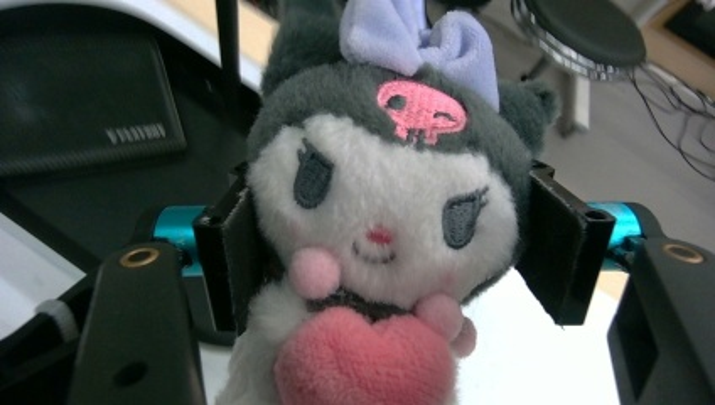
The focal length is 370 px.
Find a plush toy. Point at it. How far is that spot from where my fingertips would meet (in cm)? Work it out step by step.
Where the fingertips would meet: pixel (386, 223), depth ≈ 11.2 cm
Plush toy: pixel (390, 156), depth ≈ 7.6 cm
Forward = object depth - fingertip depth = 7.6 - 11.2 = -3.6 cm
Right of the fingertips ≈ -0.2 cm
Down from the fingertips ≈ -1.6 cm
Total distance = sqrt(forward^2 + right^2 + down^2) = sqrt((-3.6)^2 + (-0.2)^2 + (-1.6)^2) = 3.9 cm
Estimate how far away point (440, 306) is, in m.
0.08
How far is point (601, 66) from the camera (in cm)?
76.7
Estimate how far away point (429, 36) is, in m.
0.10
